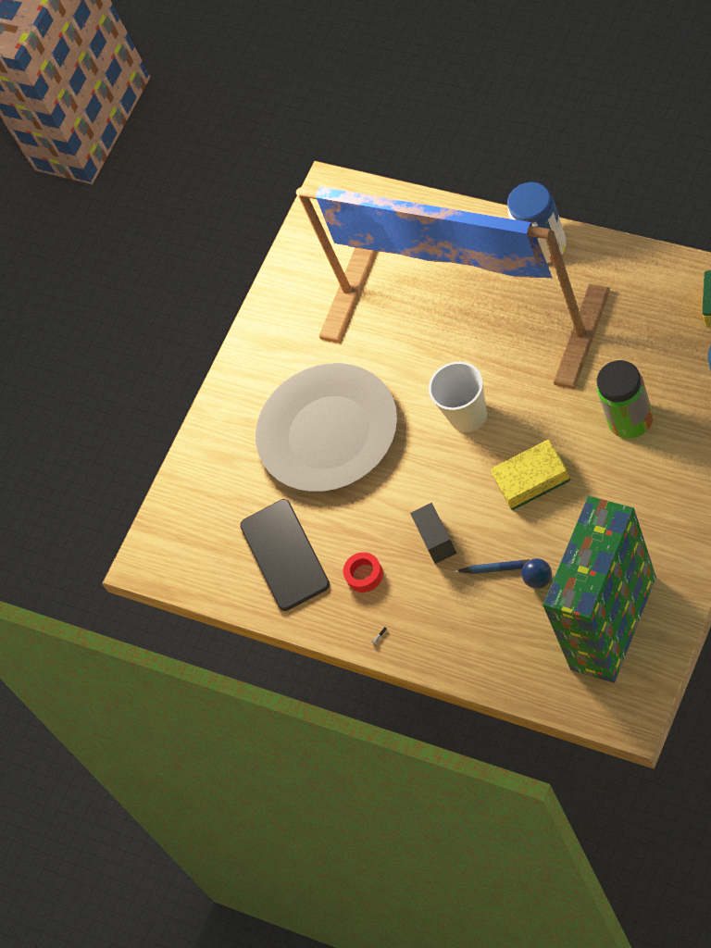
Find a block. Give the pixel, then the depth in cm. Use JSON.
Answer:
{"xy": [433, 532], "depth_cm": 312.2}

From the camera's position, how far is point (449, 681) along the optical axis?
120.64 inches

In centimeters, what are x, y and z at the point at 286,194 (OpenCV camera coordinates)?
(-13.2, -53.6, 455.5)

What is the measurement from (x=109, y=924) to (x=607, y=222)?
5.062 feet

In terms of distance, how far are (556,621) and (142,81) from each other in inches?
86.64

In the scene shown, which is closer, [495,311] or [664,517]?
[664,517]

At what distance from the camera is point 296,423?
330.2 centimetres

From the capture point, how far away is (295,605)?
3168 millimetres

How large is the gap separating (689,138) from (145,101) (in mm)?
1107

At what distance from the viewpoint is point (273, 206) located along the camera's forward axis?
14.926ft

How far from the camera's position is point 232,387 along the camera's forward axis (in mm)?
3361

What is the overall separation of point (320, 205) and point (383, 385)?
27.7cm

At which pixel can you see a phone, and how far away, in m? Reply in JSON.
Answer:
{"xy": [284, 555], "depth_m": 3.203}

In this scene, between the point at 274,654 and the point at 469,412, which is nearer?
the point at 469,412

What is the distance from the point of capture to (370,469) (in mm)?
3217

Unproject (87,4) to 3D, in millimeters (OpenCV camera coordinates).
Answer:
(-508, -891, 4499)

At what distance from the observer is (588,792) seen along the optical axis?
383.9 centimetres

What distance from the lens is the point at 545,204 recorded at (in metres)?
3.229
